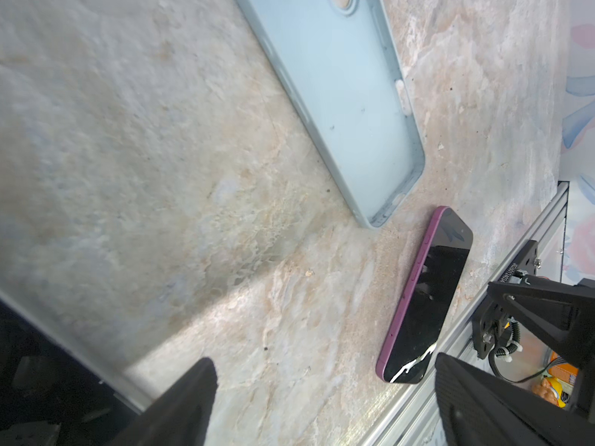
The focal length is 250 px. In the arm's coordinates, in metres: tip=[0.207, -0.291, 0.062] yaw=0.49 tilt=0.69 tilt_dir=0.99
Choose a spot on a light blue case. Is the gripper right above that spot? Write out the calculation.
Light blue case: at (328, 45)
Spot straight below the gripper: (265, 313)
Gap right in the picture: about 0.040 m
Gap up in the picture: about 0.133 m
Picture right, in the arm's axes = (cos(yaw), sin(yaw)) = (cos(0.49), sin(0.49)) = (0.882, 0.471)
Picture up, in the arm's axes = (-sin(yaw), cos(yaw)) = (-0.471, 0.882)
Move = gap right * picture right + gap up * picture up = 0.040 * (0.882, 0.471) + 0.133 * (-0.471, 0.882) = (-0.027, 0.136) m
Goal = tip + move = (0.207, -0.291) + (-0.027, 0.136) = (0.180, -0.155) m
Length of the move = sqrt((-0.027)^2 + 0.136^2) = 0.139 m
Lined up (within 0.02 m)? 0.139 >= 0.02, so no
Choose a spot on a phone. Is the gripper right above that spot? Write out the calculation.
Phone: at (411, 339)
Spot straight below the gripper: (265, 313)
Gap right in the picture: about 0.127 m
Gap up in the picture: about -0.060 m
Picture right, in the arm's axes = (cos(yaw), sin(yaw)) = (cos(0.49), sin(0.49)) = (0.882, 0.471)
Picture up, in the arm's axes = (-sin(yaw), cos(yaw)) = (-0.471, 0.882)
Move = gap right * picture right + gap up * picture up = 0.127 * (0.882, 0.471) + (-0.060) * (-0.471, 0.882) = (0.140, 0.007) m
Goal = tip + move = (0.207, -0.291) + (0.140, 0.007) = (0.347, -0.284) m
Length of the move = sqrt(0.140^2 + 0.007^2) = 0.140 m
Lined up (within 0.02 m)? 0.140 >= 0.02, so no
